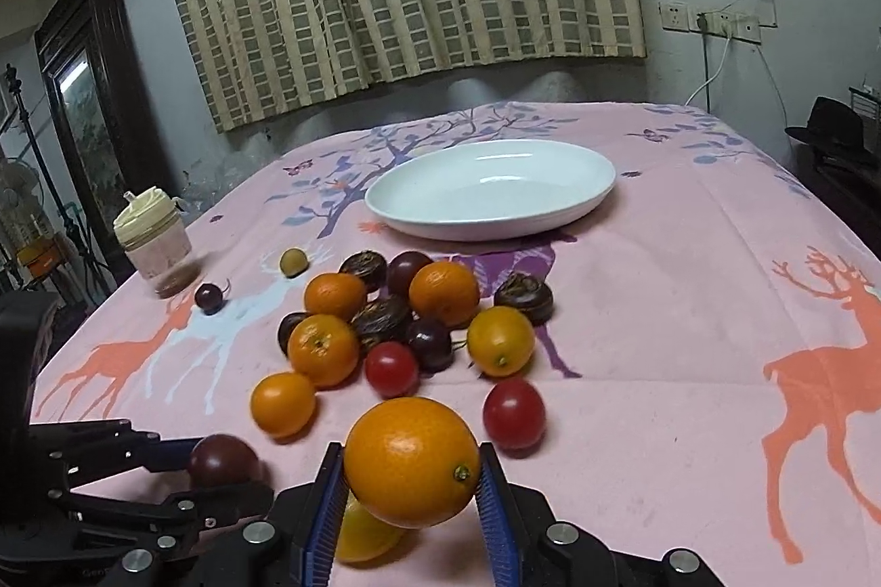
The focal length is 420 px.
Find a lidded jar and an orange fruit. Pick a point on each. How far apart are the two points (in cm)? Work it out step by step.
Lidded jar: at (156, 248), depth ≈ 40.6 cm
Orange fruit: at (412, 462), depth ≈ 10.3 cm
Gap across the image ≈ 32.8 cm
Depth gap = 40.6 - 10.3 = 30.3 cm
Straight-line distance = √(gap across the image² + depth gap²) = √(32.8² + 30.3²) = 44.7 cm
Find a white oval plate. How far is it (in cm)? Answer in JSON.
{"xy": [491, 190], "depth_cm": 42.7}
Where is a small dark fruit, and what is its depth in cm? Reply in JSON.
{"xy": [208, 298], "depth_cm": 36.5}
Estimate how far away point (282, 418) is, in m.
0.22
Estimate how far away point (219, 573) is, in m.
0.06
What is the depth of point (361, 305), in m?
0.29
